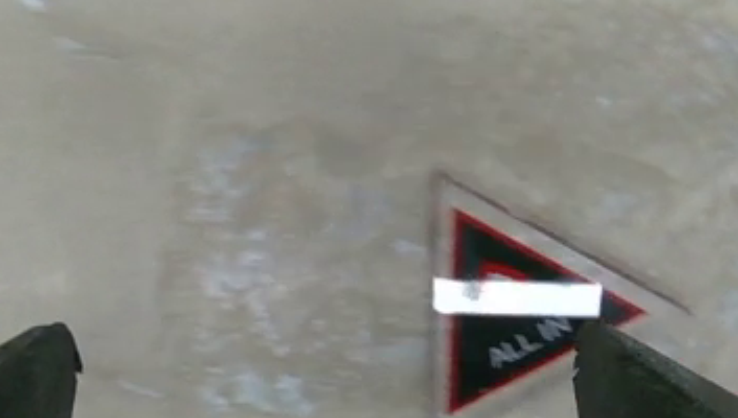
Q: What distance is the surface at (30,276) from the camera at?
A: 21.7 centimetres
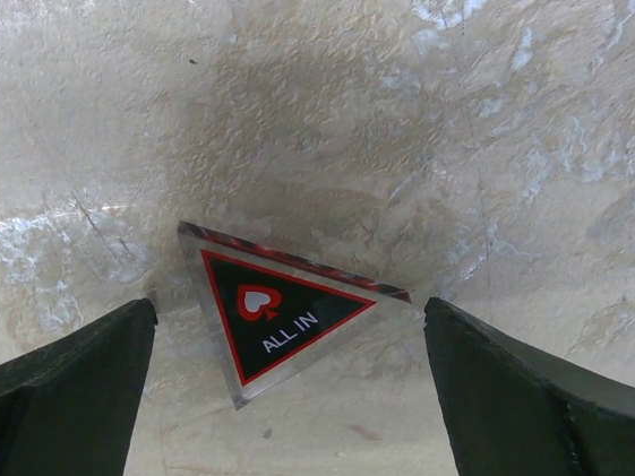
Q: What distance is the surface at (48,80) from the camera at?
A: 11.6 centimetres
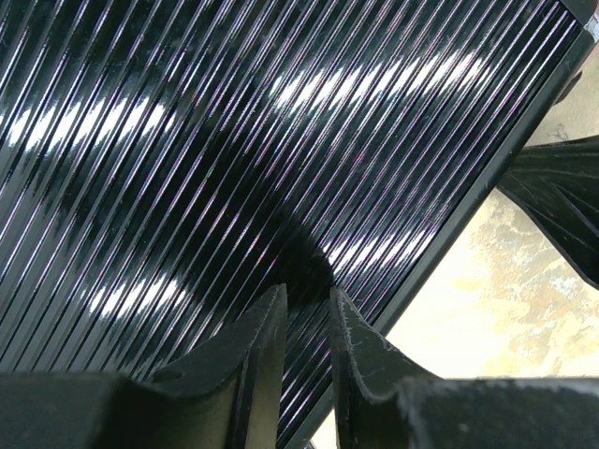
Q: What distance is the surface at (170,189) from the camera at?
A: 13.2 centimetres
